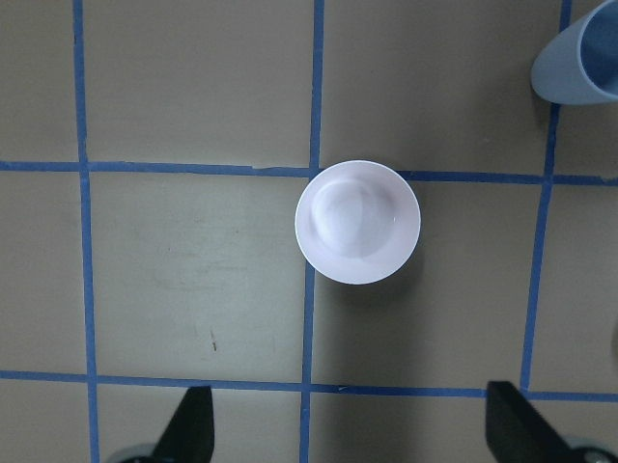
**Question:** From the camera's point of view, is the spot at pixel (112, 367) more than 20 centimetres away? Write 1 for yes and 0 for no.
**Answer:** 1

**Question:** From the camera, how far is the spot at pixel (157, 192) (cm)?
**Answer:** 46.8

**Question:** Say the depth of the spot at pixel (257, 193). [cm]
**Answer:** 46.6

